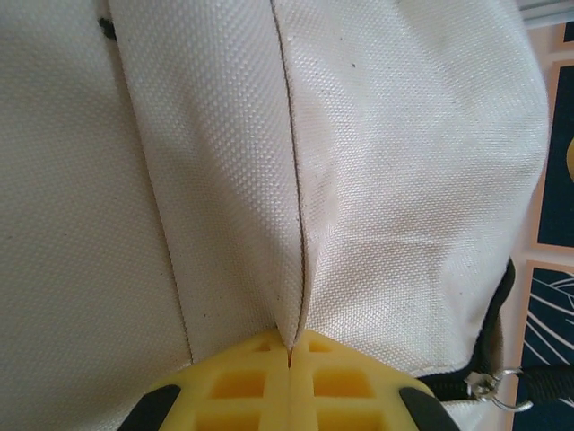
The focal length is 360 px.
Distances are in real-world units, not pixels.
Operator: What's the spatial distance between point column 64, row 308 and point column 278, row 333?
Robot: Around 5.3 centimetres.
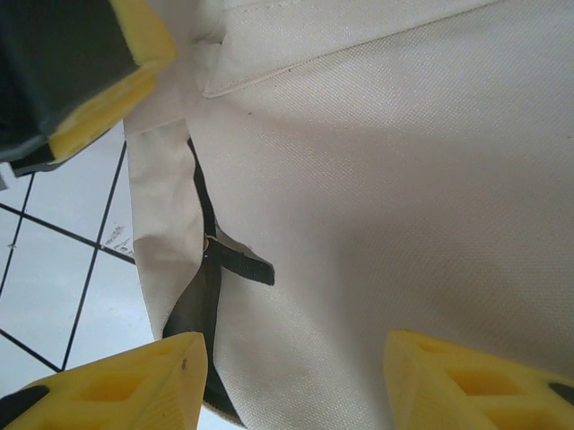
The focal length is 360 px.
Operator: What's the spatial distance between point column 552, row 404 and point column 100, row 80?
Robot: Around 13.5 centimetres.
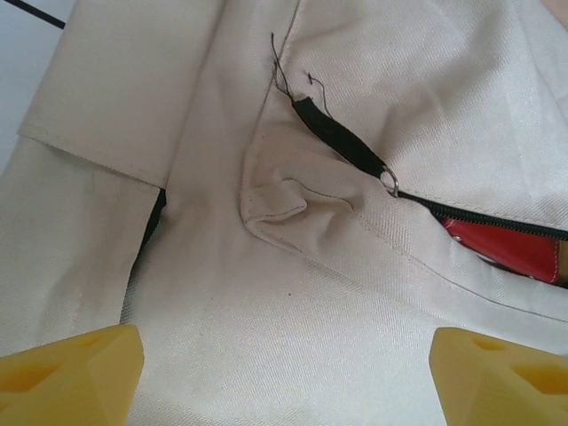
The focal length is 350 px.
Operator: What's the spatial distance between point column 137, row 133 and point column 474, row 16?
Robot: Around 16.3 centimetres.
